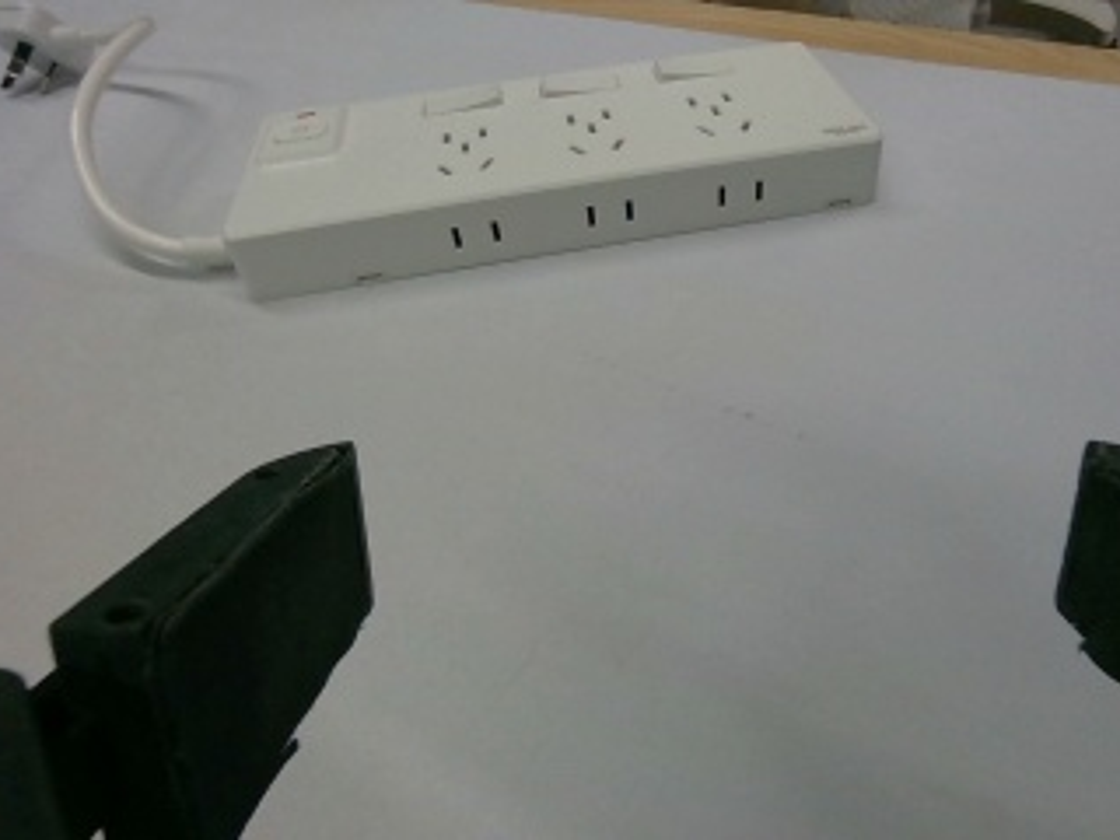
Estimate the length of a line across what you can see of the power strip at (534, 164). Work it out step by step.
Actual span: about 21.0 cm
Edges: (229, 214), (862, 112)
Apparent span = sqrt((862 - 229)^2 + (214 - 112)^2) = 641 px
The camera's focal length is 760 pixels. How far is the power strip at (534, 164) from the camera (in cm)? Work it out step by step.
Depth = focal length * actual span / apparent span = 760 * 21.0 / 641 = 24.9 cm
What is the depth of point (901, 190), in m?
0.269
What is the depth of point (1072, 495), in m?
0.175
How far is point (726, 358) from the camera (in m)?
0.214
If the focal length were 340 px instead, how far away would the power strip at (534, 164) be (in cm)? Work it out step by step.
Depth = focal length * actual span / apparent span = 340 * 21.0 / 641 = 11.1 cm
